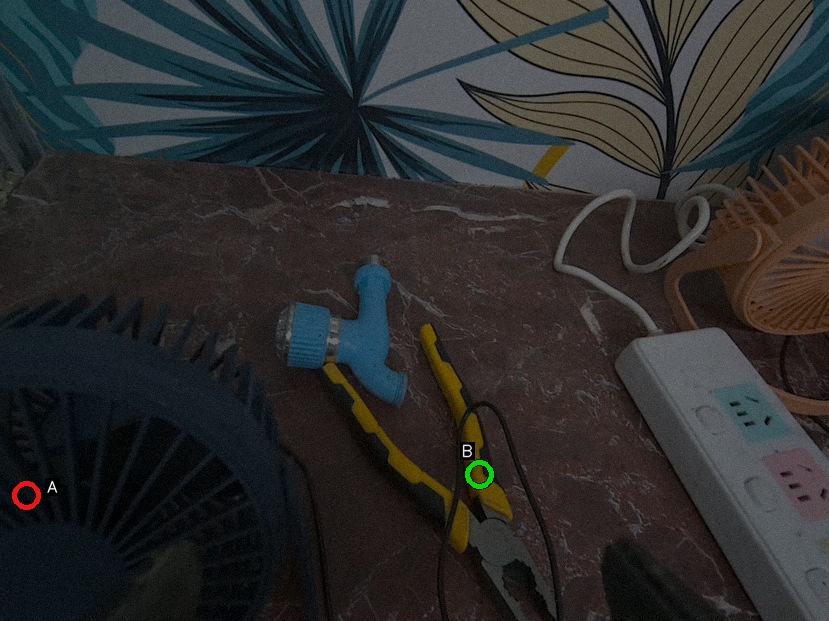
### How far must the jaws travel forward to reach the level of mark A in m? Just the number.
0.021

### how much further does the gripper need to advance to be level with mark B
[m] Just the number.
0.108

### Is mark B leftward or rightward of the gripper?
right

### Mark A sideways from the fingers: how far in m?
left 0.103

